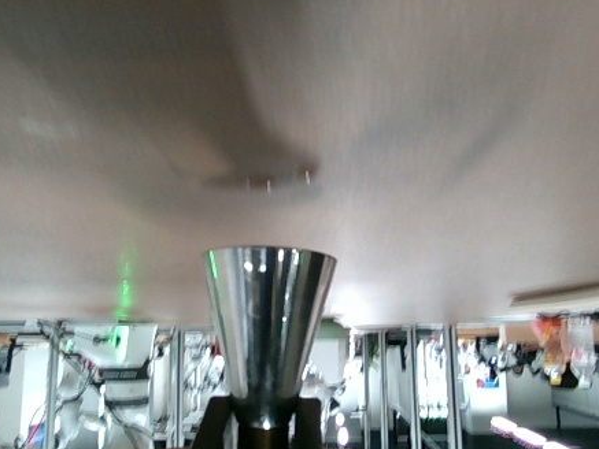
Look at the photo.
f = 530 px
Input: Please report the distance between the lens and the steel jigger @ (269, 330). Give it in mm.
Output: The distance from the camera to the steel jigger @ (269, 330) comes out to 137 mm.
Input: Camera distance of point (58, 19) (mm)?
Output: Looking through the camera, point (58, 19) is about 79 mm away.
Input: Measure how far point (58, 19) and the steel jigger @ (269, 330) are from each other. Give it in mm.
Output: The distance from point (58, 19) to the steel jigger @ (269, 330) is 86 mm.
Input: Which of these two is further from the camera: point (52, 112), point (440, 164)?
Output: Given point (52, 112) and point (440, 164), the farther one from the lens is point (440, 164).
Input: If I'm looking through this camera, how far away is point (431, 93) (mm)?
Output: The depth of point (431, 93) is 103 mm.
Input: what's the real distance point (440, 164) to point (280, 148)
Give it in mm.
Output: The 3D distance between point (440, 164) and point (280, 148) comes to 45 mm.
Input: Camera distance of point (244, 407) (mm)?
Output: From the lens, point (244, 407) is about 139 mm away.
